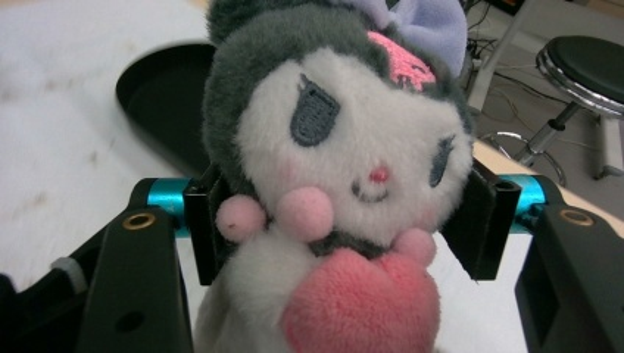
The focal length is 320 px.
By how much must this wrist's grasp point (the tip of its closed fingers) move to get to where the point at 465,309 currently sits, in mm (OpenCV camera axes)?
(106, 93, 125)

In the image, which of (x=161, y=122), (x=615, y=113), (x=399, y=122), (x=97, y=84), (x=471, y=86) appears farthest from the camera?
(x=471, y=86)

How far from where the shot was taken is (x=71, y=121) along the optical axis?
0.305 meters

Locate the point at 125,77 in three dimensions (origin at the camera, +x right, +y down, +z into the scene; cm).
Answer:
(-18.3, -9.7, 31.3)

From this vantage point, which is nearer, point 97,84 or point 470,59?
point 97,84

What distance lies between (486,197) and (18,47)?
19.64 inches

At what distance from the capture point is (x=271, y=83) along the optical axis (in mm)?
70

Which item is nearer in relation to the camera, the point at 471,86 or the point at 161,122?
the point at 161,122

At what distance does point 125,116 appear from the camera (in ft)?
0.919

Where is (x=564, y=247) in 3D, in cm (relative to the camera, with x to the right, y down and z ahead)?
(4.9, 1.4, 6.2)

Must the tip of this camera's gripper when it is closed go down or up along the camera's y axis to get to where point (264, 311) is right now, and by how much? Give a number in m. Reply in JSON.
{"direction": "down", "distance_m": 0.021}

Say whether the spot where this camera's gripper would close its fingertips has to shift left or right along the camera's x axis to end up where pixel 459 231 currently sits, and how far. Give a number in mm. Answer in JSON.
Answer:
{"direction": "right", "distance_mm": 35}

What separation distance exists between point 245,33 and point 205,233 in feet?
0.164

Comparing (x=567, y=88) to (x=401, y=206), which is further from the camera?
(x=567, y=88)

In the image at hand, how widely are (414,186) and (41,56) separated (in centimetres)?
45.6

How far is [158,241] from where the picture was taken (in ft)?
0.211

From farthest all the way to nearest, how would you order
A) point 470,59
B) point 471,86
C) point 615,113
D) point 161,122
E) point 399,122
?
point 470,59 → point 471,86 → point 615,113 → point 161,122 → point 399,122

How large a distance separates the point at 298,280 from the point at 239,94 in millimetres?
43

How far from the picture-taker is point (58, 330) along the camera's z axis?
5.8 centimetres

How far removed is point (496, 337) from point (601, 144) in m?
1.622

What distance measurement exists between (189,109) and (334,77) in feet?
0.970

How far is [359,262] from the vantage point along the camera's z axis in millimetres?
66

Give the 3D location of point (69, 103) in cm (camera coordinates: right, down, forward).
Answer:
(-24.3, -7.3, 31.9)

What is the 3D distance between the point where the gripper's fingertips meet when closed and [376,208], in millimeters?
38

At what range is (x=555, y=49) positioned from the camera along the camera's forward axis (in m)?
0.793

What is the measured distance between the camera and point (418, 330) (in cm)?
6.1

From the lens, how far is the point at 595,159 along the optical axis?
133.2 cm
